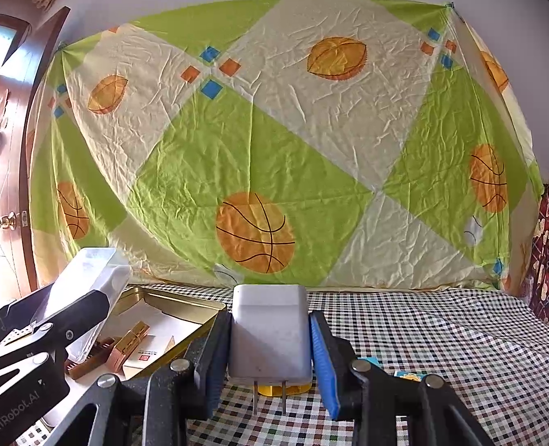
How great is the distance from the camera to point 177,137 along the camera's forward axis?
0.48m

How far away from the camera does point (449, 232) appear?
1.447 feet

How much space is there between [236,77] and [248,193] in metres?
0.26

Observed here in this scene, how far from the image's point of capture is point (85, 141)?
523mm

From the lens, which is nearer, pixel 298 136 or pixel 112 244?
pixel 298 136

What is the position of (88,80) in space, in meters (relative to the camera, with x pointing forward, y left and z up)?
(0.486, 0.525, 0.434)

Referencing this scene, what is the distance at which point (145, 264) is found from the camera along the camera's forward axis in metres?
0.54

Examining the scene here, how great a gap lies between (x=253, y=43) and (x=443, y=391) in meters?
0.61

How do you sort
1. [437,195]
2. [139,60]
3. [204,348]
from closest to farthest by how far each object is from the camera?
1. [204,348]
2. [437,195]
3. [139,60]

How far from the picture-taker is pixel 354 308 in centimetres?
41.8

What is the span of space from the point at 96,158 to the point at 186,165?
0.28 m

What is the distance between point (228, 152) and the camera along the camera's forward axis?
0.47 metres

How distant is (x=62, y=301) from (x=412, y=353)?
14.84 inches

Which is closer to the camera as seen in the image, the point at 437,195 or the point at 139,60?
the point at 437,195

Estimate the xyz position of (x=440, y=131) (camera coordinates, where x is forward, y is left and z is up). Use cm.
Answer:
(43.0, -35.4, 20.8)

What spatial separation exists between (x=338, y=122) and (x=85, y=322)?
0.49 metres

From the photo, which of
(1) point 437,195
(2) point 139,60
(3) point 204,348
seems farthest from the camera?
(2) point 139,60

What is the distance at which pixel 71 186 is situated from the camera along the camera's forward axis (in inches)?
20.41

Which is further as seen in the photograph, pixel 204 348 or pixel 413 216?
pixel 413 216

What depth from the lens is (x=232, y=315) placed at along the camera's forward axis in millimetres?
110

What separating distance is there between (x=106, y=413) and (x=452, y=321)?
1.505 feet

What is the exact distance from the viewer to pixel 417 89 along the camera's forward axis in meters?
0.43

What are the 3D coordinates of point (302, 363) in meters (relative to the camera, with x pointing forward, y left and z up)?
(0.093, -0.012, -0.058)
